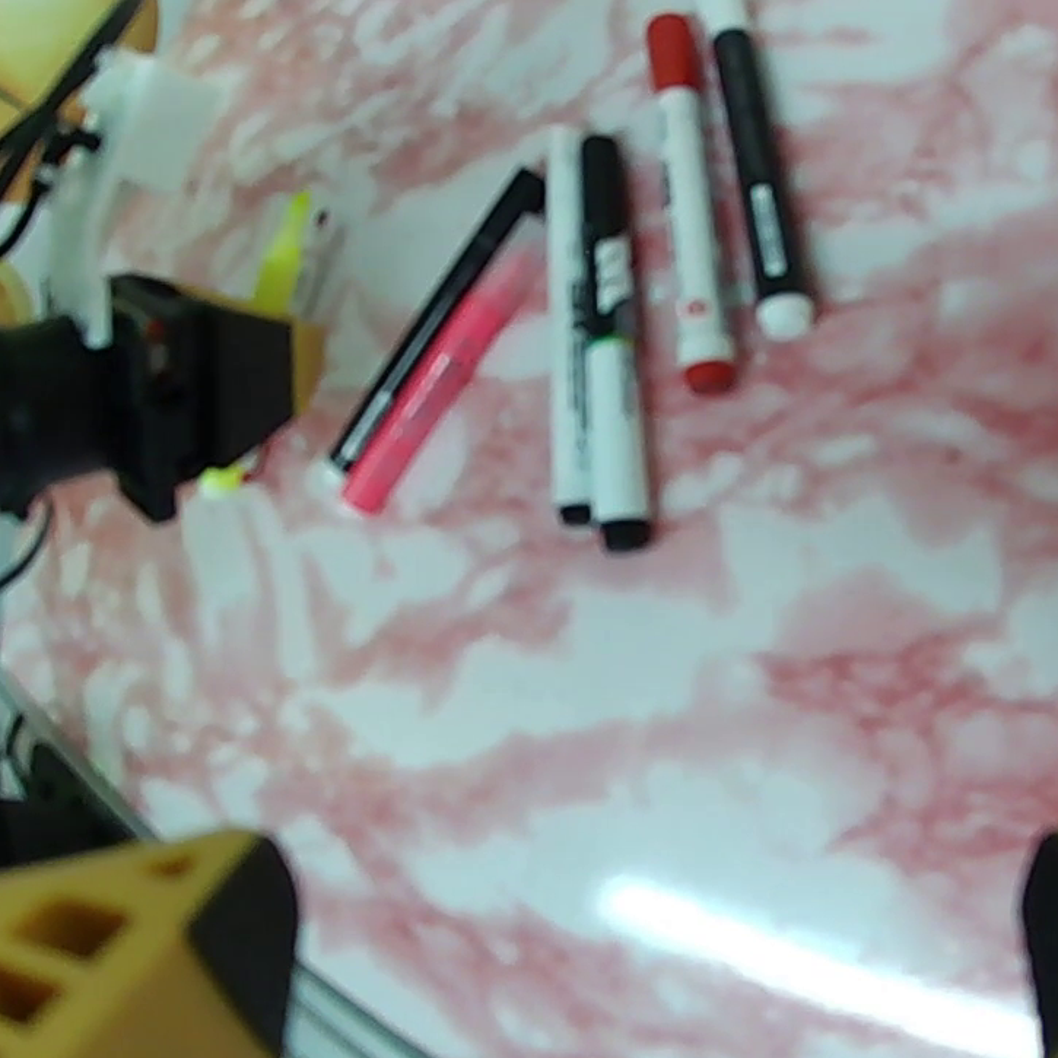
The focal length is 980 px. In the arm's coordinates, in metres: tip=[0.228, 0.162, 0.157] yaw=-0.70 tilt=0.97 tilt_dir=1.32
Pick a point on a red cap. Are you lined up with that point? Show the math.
Red cap: at (669, 34)
Where the gripper would land if lowered vertically: (1016, 810)
Offset right in the picture ~ -0.082 m
Offset up in the picture ~ 0.257 m
Picture right, in the arm's axes = (cos(yaw), sin(yaw)) = (cos(-0.70), sin(-0.70)) = (0.765, -0.644)
Picture up, in the arm's axes = (-sin(yaw), cos(yaw)) = (0.644, 0.765)
Move = offset right * picture right + offset up * picture up = -0.082 * (0.765, -0.644) + 0.257 * (0.644, 0.765) = (0.103, 0.249) m
New position = tip + move = (0.228, 0.162) + (0.103, 0.249) = (0.331, 0.411) m
Distance to move = sqrt(0.103**2 + 0.249**2) = 0.269 m
Lined up (within 0.02 m)? 0.269 >= 0.02, so no
